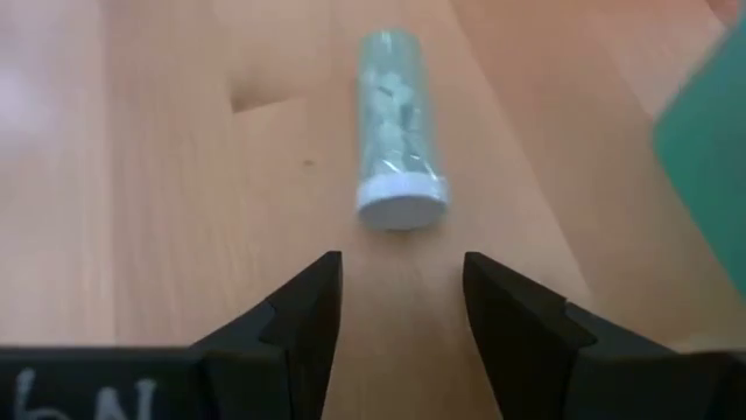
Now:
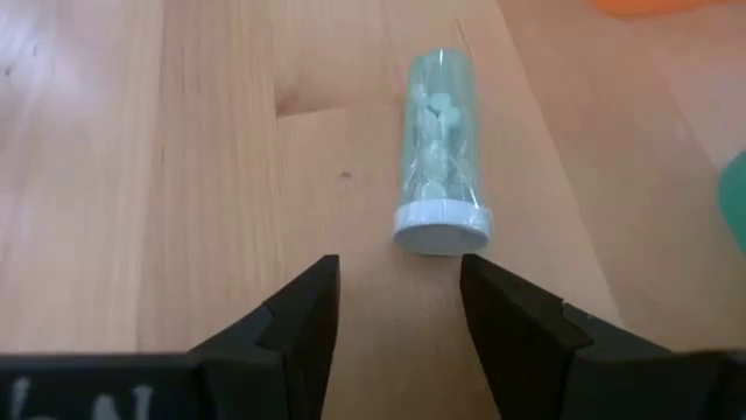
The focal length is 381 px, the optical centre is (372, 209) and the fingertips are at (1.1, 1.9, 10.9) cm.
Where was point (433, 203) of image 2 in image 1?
[391, 178]
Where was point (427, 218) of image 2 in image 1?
[387, 193]
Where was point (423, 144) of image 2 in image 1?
[377, 122]
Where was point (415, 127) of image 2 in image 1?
[368, 108]
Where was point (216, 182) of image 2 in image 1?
[179, 182]
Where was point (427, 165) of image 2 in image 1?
[382, 141]
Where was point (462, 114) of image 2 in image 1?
[412, 93]
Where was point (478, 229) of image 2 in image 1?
[437, 198]
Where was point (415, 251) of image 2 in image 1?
[379, 227]
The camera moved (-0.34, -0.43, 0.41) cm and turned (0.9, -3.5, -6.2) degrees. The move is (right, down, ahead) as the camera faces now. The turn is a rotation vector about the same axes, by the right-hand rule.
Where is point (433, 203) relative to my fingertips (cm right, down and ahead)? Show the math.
In image 1: (391, 178)
Lens distortion: small, but the point shifts too little to triangulate reliably
Estimated depth ≈ 9.5 cm
Right of the camera = (x − centre x) × depth ÷ focal length = (433 − 372) × 9.5 ÷ 381 = 1.5 cm
Down from the camera = (y − centre y) × depth ÷ focal length = (203 − 209) × 9.5 ÷ 381 = -0.1 cm
Offset = (right, down, depth) − fingertips = (1.5, -0.1, 9.5) − (1.1, 1.9, 10.9) = (0.4, -2.0, -1.4) cm
Between the fingers? no
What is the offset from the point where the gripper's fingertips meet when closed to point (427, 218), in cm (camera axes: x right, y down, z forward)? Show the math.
In image 1: (387, 193)
Lens distortion: small
Corrected for the turn = (387, 193) rotated by (-0.9, 3.5, 6.2) degrees = (412, 202)
Parallax in y = 202 − 218 = -16 px
Pixels from centre = 202 − 209 = -7 px
Depth = (focal length × move down − pixels from centre × move ahead) ÷ parallax = (381 × (-0.43) − (-7) × 0.41) ÷ (-16) = (-163.83 − (-2.87)) ÷ (-16) = -160.96 ÷ (-16) = 10.1 cm
Right of the camera = (x − centre x) × depth ÷ focal length = (427 − 372) × 10.1 ÷ 381 = 1.5 cm
Down from the camera = (y − centre y) × depth ÷ focal length = (218 − 209) × 10.1 ÷ 381 = 0.2 cm
Offset = (right, down, depth) − fingertips = (1.5, 0.2, 10.1) − (1.1, 1.9, 10.9) = (0.4, -1.7, -0.8) cm
Between the fingers? maybe
